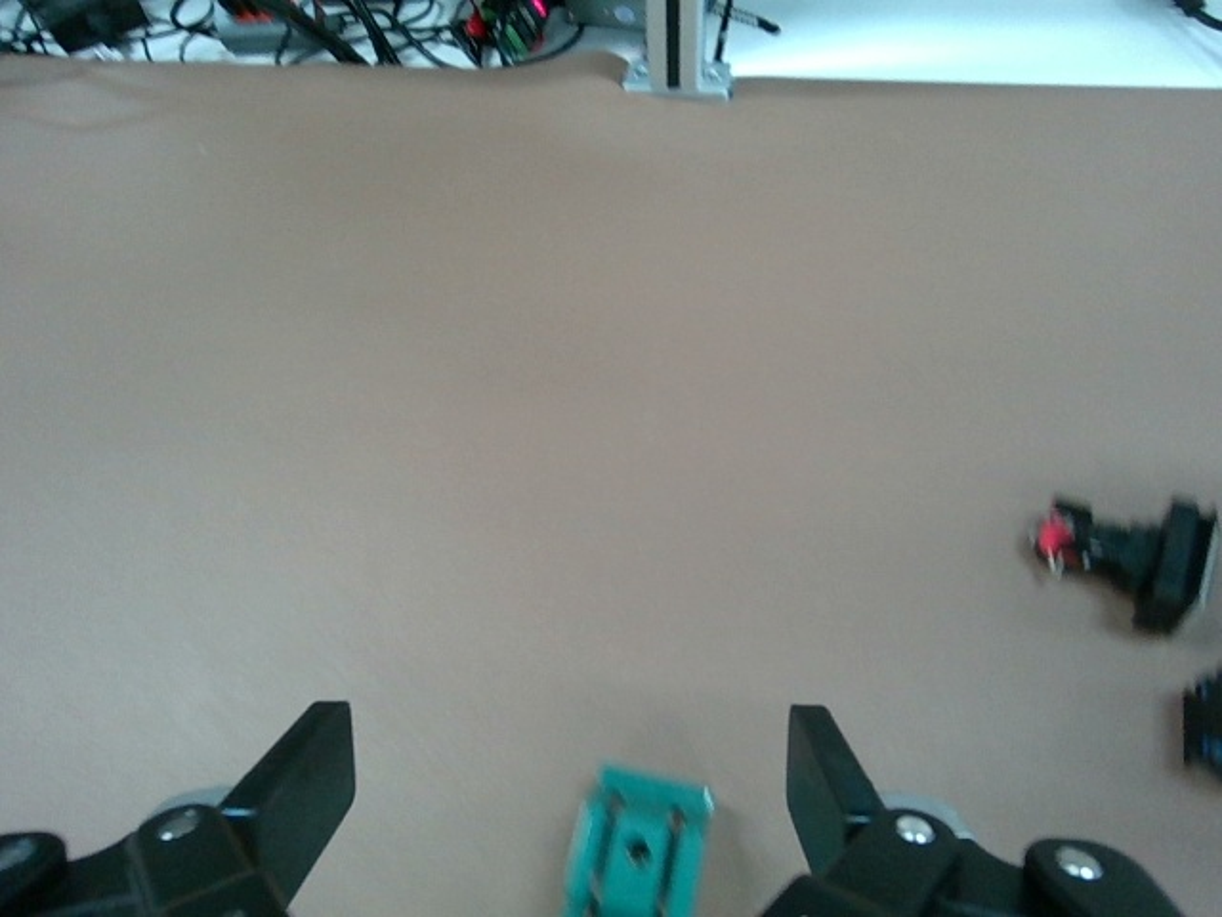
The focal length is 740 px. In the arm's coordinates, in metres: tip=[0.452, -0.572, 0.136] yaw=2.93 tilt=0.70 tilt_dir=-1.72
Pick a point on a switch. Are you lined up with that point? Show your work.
Switch: at (638, 858)
Where the gripper would land if it went straight down: (606, 825)
Offset right in the picture ≈ 0.010 m
Offset up in the picture ≈ -0.010 m
Picture right, in the arm's axes = (cos(yaw), sin(yaw)) = (cos(2.93), sin(2.93)) = (-0.978, 0.210)
Picture up, in the arm's axes = (-sin(yaw), cos(yaw)) = (-0.210, -0.978)
Move = offset right × picture right + offset up × picture up = 0.010 × (-0.978, 0.210) + (-0.010) × (-0.210, -0.978) = (-0.008, 0.012) m
Goal = tip + move = (0.452, -0.572) + (-0.008, 0.012) = (0.444, -0.560) m
Distance to move = √((-0.008)² + 0.012²) = 0.014 m
Lined up (within 0.02 m)? 0.014 < 0.02, so yes
